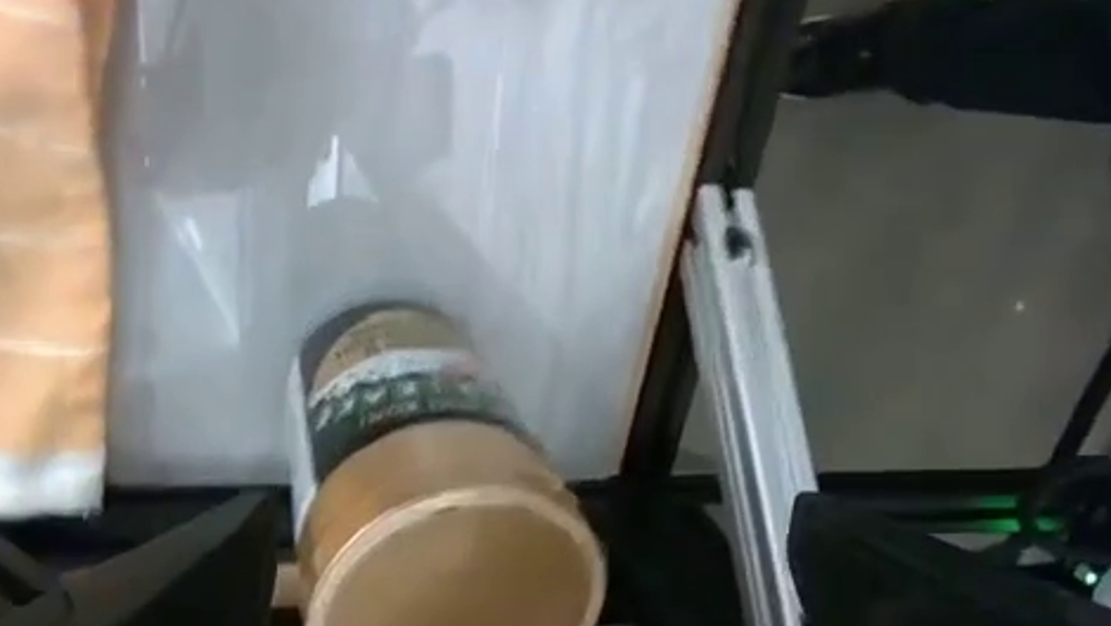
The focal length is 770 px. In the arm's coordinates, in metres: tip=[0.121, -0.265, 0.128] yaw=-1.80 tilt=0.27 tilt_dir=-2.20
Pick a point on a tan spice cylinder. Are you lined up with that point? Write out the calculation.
Tan spice cylinder: pixel (448, 546)
Going straight down, the gripper lands at: (392, 268)
Gap right in the image ≈ -0.009 m, after correcting for the viewing angle (in raw pixels, the point is right of the landing spot)
Gap up in the image ≈ -0.020 m
Image right, in the arm's axes = (cos(yaw), sin(yaw)) = (cos(-1.80), sin(-1.80)) = (-0.227, -0.974)
Image up, in the arm's axes = (-sin(yaw), cos(yaw)) = (0.974, -0.227)
Move = gap right × image right + gap up × image up = -0.009 × (-0.227, -0.974) + (-0.020) × (0.974, -0.227) = (-0.017, 0.013) m
New position = tip + move = (0.121, -0.265) + (-0.017, 0.013) = (0.104, -0.252) m
Distance to move = √((-0.017)² + 0.013²) = 0.021 m
Lined up (within 0.02 m)? 0.021 ≥ 0.02, so no
